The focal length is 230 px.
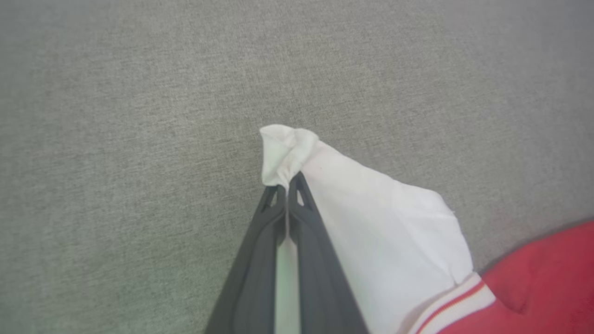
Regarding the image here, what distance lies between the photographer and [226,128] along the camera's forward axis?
0.478ft

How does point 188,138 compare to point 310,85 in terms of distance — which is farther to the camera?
point 310,85

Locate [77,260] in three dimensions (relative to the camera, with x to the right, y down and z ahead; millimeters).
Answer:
(-117, 55, 116)

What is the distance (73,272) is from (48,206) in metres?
0.04

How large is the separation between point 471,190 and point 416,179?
44 millimetres

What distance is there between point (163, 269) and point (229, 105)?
103 millimetres

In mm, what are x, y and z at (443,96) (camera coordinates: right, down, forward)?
(115, -48, 175)

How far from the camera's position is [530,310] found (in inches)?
5.65

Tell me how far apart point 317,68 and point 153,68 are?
0.371 feet

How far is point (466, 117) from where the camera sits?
0.17 m

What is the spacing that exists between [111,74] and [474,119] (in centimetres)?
26.3

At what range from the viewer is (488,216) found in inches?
6.15

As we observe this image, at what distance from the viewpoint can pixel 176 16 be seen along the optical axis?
169mm

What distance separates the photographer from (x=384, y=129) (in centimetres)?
16.0

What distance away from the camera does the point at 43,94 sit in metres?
0.14

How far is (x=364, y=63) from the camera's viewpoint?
0.17 metres

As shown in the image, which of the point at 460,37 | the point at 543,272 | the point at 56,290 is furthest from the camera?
the point at 460,37

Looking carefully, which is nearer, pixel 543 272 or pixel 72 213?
pixel 72 213

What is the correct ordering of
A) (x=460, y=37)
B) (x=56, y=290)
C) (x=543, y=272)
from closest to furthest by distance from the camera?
1. (x=56, y=290)
2. (x=543, y=272)
3. (x=460, y=37)

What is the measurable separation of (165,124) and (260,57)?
0.08 meters

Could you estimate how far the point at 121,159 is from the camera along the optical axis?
0.436ft

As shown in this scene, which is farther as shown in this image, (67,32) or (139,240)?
(67,32)

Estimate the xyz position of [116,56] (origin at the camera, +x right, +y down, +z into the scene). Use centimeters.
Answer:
(-12.3, -7.0, 15.3)
